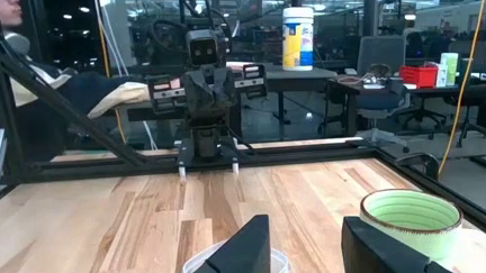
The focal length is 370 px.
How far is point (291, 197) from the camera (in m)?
0.62
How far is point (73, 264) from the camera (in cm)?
43.0
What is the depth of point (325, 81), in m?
1.34
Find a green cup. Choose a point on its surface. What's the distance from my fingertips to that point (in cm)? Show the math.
Where the fingertips would meet: at (311, 229), depth ≈ 10.9 cm
Green cup: at (411, 215), depth ≈ 36.4 cm
Forward = object depth - fingertip depth = 36.4 - 10.9 = 25.5 cm
Right of the fingertips ≈ 12.4 cm
Down from the fingertips ≈ 2.9 cm
Straight-line distance = √(forward² + right² + down²) = √(25.5² + 12.4² + 2.9²) = 28.5 cm
